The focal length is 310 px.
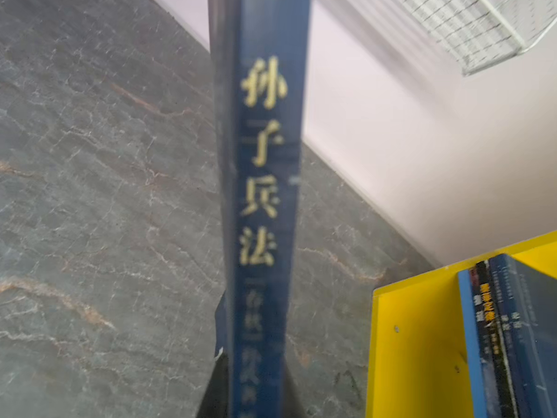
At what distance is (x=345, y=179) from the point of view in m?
0.588

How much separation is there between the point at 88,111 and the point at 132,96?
64 millimetres

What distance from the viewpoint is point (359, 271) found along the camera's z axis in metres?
0.507

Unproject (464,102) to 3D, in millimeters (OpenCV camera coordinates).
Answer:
(266, -146, 478)

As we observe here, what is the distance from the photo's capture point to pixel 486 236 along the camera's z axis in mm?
595

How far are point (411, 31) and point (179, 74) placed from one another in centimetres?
34.0

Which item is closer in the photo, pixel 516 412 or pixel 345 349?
pixel 516 412

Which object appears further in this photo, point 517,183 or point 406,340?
point 517,183

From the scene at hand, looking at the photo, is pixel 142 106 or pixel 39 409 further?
pixel 142 106

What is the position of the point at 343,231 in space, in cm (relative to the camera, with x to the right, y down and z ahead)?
(10.4, 3.2, 52.6)

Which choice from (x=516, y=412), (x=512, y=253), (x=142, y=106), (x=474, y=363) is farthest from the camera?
(x=142, y=106)

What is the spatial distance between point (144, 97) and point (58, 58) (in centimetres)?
11.0

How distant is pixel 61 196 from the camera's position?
301mm

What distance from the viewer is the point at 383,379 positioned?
1.417 feet

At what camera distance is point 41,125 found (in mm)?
317

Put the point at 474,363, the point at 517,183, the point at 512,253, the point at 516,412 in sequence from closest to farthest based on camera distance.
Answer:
the point at 516,412 → the point at 474,363 → the point at 512,253 → the point at 517,183

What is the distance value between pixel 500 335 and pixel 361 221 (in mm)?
266

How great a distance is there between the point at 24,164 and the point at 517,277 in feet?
1.669

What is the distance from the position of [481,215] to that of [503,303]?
28.2 centimetres

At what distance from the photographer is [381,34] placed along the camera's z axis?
0.460 metres

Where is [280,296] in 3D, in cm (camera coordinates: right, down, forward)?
(0.0, 1.2, 4.8)

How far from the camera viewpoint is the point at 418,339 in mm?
499

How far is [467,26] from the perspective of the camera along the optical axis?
0.959 ft
